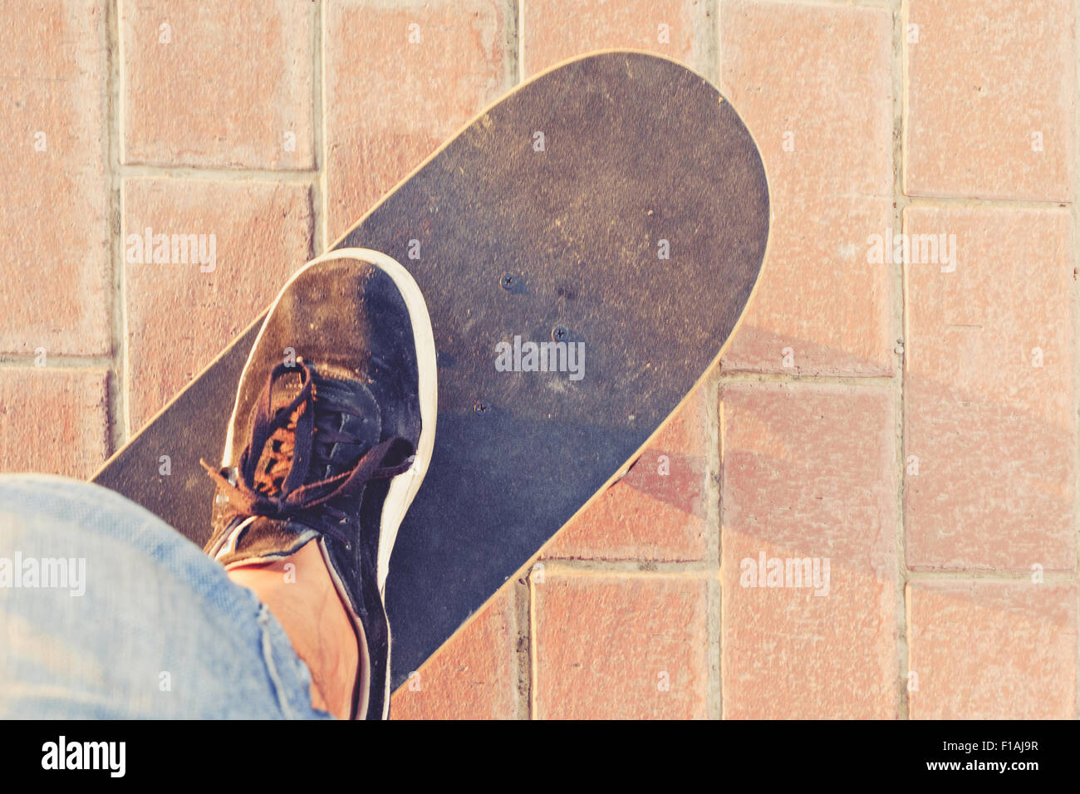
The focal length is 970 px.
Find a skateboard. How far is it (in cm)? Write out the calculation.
Pixel: (529, 321)
Opposite edges: (200, 542), (729, 105)
Apparent span = √((729 − 200)² + (542 − 105)²) = 686 px
Physical span ≈ 38.3 cm
Distance = focal length × physical span / apparent span = 970 × 38.3 / 686 = 54.2 cm
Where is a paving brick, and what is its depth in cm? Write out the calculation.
Pixel: (821, 517)
Opposite edges: (805, 388), (811, 715)
Apparent span = √((811 − 805)² + (715 − 388)²) = 327 px
Physical span ≈ 20.0 cm
Distance = focal length × physical span / apparent span = 970 × 20.0 / 327 = 59.3 cm
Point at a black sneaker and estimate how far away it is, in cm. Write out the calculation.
Pixel: (333, 437)
Opposite edges: (346, 248), (355, 715)
Apparent span = √((355 − 346)² + (715 − 248)²) = 467 px
Physical span ≈ 25.6 cm
Distance = focal length × physical span / apparent span = 970 × 25.6 / 467 = 53.2 cm
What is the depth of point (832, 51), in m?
0.599
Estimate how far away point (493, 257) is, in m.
0.541
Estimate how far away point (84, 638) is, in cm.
38.6
